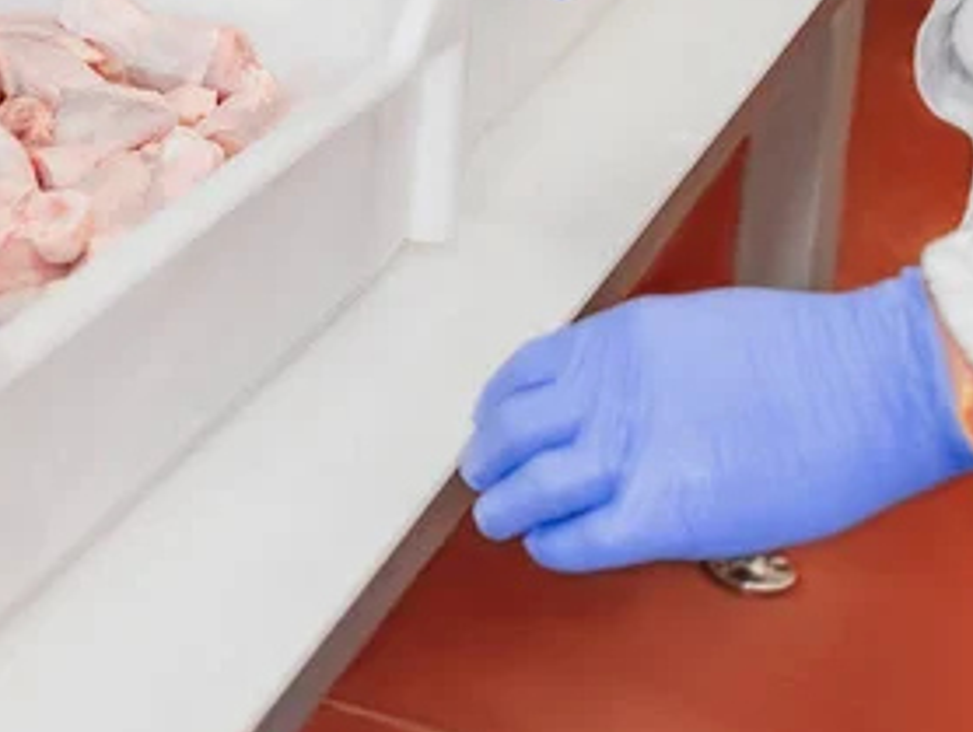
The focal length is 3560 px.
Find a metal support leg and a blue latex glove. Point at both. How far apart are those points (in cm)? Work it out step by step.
Metal support leg: pixel (796, 201), depth ≈ 277.7 cm
Blue latex glove: pixel (715, 425), depth ≈ 137.5 cm
Gap across the image ≈ 33.9 cm
Depth gap = 277.7 - 137.5 = 140.2 cm
Distance = √(gap across the image² + depth gap²) = √(33.9² + 140.2²) = 144.2 cm
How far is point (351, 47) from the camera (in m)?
1.69
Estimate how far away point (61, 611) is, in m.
1.38
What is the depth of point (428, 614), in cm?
240.9
